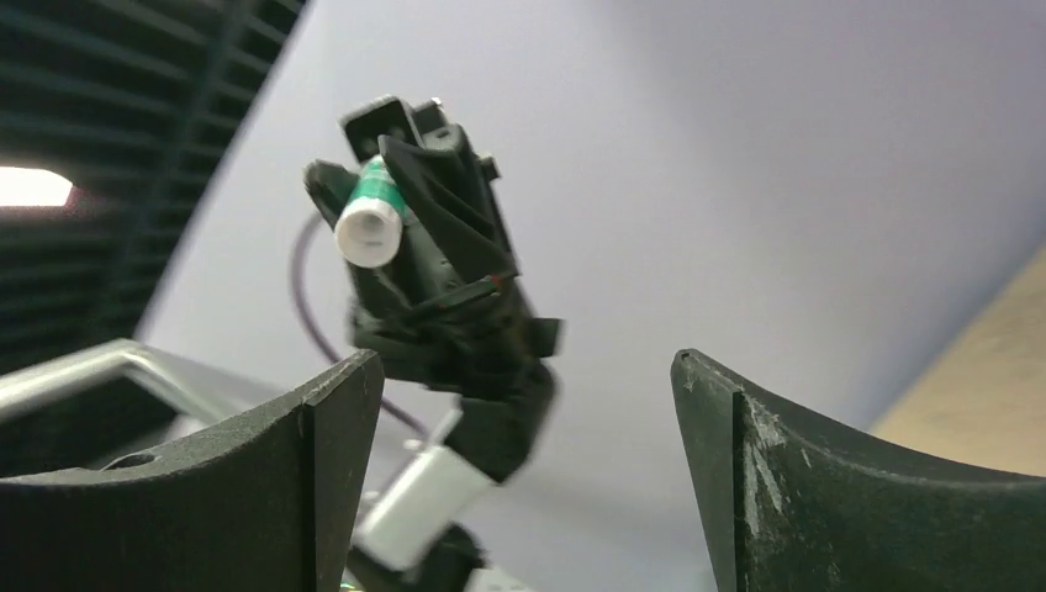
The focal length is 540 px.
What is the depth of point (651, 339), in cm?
72.8
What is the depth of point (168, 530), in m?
0.06
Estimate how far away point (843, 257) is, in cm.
67.2
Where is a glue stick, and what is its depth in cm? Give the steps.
Location: (368, 227)
Opposite edges: (348, 202), (402, 227)
Size in the image = √((402 − 348)² + (227 − 202)²) = 60 px
Real size ≈ 1.9 cm
Distance from the camera = focal length × real size ÷ size in the image = 540 × 1.9 ÷ 60 = 17.1 cm
